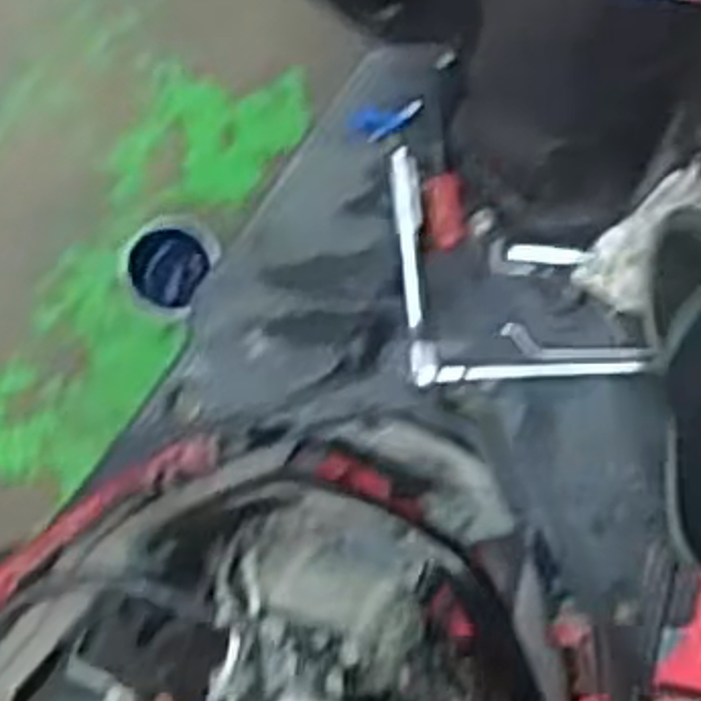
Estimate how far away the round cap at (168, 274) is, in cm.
131.9
